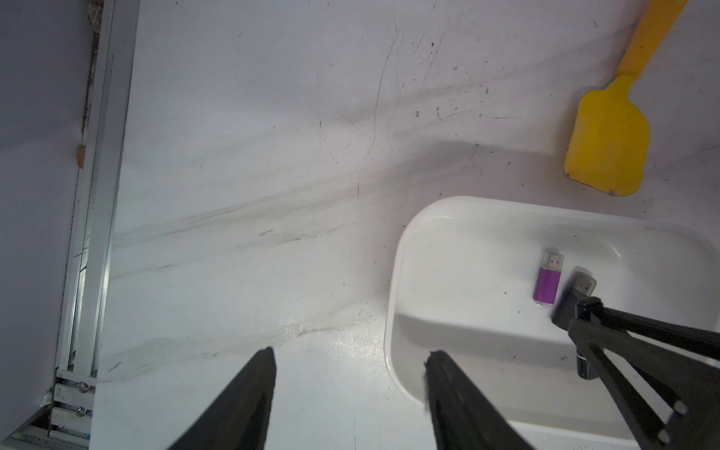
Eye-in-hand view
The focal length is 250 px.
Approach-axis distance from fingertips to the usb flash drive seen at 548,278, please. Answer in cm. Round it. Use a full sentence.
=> Along where the gripper points, the separation between its tips and the usb flash drive seen at 548,278 is 13 centimeters.
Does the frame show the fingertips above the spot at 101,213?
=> No.
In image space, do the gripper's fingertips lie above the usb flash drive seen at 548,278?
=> No.
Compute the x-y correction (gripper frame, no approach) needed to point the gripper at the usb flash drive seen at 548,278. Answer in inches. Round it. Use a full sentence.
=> The sideways and vertical offset from the gripper's axis to the usb flash drive seen at 548,278 is 7 inches to the right and 3 inches down.
